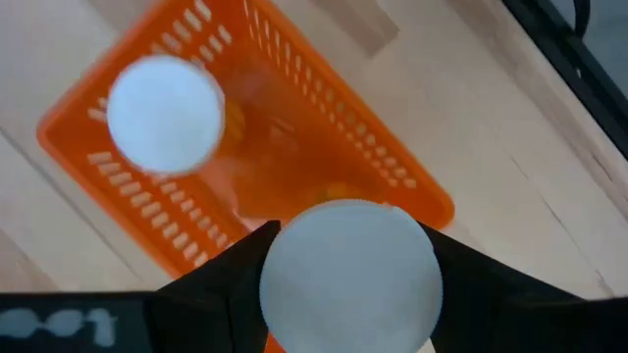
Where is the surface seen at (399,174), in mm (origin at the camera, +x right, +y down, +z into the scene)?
(40, -3, 151)

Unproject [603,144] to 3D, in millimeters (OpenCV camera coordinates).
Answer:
(172, -21, 188)

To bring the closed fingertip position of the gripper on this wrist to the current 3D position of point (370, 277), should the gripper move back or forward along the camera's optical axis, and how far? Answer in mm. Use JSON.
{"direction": "back", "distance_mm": 29}

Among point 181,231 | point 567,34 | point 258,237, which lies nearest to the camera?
point 258,237

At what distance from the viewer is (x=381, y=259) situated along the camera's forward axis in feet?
0.26

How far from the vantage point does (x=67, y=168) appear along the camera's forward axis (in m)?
0.14

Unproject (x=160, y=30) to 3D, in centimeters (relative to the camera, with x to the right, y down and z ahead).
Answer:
(-6.8, -6.5, 13.7)

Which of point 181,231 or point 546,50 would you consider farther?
point 546,50

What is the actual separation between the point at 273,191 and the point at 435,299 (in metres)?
0.13

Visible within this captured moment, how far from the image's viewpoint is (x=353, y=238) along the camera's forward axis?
0.08 meters

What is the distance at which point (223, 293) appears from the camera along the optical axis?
61mm

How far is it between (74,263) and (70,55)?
12.7 centimetres

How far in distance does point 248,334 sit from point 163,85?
0.312 ft

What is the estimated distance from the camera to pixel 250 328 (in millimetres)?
75

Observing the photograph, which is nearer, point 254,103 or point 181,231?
point 181,231

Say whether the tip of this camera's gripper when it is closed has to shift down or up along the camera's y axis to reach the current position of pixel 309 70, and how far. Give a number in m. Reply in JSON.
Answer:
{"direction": "up", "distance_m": 0.067}

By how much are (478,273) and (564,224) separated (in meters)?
0.17

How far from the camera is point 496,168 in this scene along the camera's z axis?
190mm

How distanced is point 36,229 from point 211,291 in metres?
0.21

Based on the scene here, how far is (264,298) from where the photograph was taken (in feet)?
0.26

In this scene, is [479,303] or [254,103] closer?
[479,303]

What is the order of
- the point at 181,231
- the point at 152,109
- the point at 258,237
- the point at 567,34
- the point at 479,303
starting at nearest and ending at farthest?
the point at 479,303
the point at 258,237
the point at 152,109
the point at 181,231
the point at 567,34

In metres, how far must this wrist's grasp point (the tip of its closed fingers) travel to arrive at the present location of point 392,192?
0.08

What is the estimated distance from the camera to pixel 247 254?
0.08 metres

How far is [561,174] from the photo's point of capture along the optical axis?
7.47 inches

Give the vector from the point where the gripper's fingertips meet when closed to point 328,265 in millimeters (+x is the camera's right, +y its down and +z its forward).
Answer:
(-7, 3, -29)

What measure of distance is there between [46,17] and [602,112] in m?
0.33
